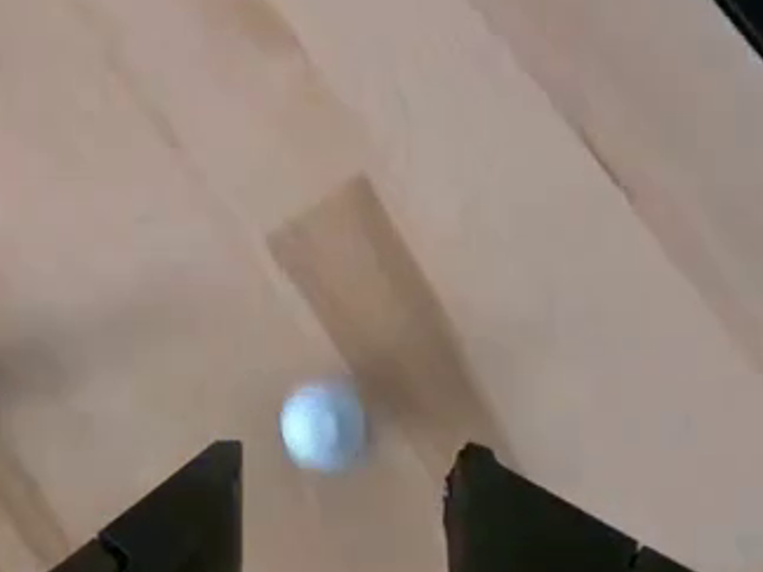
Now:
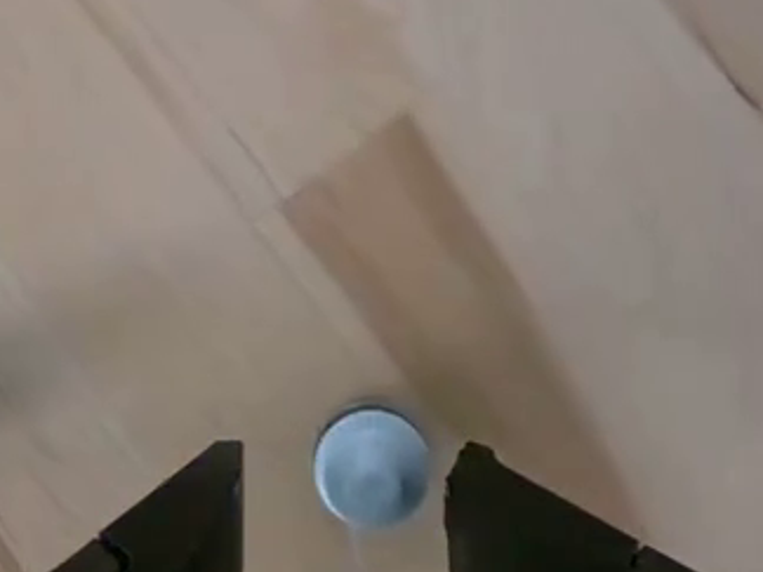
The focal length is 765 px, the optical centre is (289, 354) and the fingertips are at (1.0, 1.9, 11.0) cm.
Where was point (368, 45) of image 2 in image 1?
[333, 122]
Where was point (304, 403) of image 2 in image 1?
[278, 391]
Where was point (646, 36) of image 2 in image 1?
[545, 134]
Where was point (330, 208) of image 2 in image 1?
[303, 244]
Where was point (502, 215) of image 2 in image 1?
[433, 257]
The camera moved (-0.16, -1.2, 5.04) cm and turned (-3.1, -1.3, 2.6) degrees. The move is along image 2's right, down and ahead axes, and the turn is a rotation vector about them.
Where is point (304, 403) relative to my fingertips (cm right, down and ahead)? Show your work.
Same point in image 1: (278, 391)
Lens distortion: small
Without the rotation = (278, 391) rotated by (3.1, 1.3, -2.6) degrees = (296, 350)
Parallax in y = 350 - 403 = -53 px
Pixels from centre = 350 - 354 = -4 px
Depth = (focal length * move down - pixels from centre * move ahead) / parallax = (765 * (-1.2) - (-4) * 5.04) / (-53) = (-918 - (-20.16)) / (-53) = -897.84 / (-53) = 16.9 cm
Right of the camera = (x - centre x) * depth / focal length = (304 - 289) * 16.9 / 765 = 0.3 cm
Down from the camera = (y - centre y) * depth / focal length = (403 - 354) * 16.9 / 765 = 1.1 cm
Offset = (right, down, depth) - fingertips = (0.3, 1.1, 16.9) - (1.0, 1.9, 11.0) = (-0.7, -0.8, 5.9) cm
Would closing now pinch that exact spot? no
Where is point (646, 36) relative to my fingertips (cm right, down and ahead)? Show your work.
Same point in image 1: (545, 134)
Lens distortion: small
Without the rotation = (545, 134) rotated by (3.1, 1.3, -2.6) degrees = (558, 74)
Parallax in x = 558 - 646 = -88 px
Pixels from centre = 558 - 289 = 269 px
Depth = (focal length * move right - pixels from centre * move ahead) / parallax = (765 * (-0.16) - 269 * 5.04) / (-88) = (-122.4 - 1355.76) / (-88) = -1478.16 / (-88) = 16.8 cm
Right of the camera = (x - centre x) * depth / focal length = (646 - 289) * 16.8 / 765 = 7.8 cm
Down from the camera = (y - centre y) * depth / focal length = (36 - 354) * 16.8 / 765 = -7.0 cm
Offset = (right, down, depth) - fingertips = (7.8, -7.0, 16.8) - (1.0, 1.9, 11.0) = (6.8, -8.9, 5.8) cm
Would closing now pinch that exact spot? no
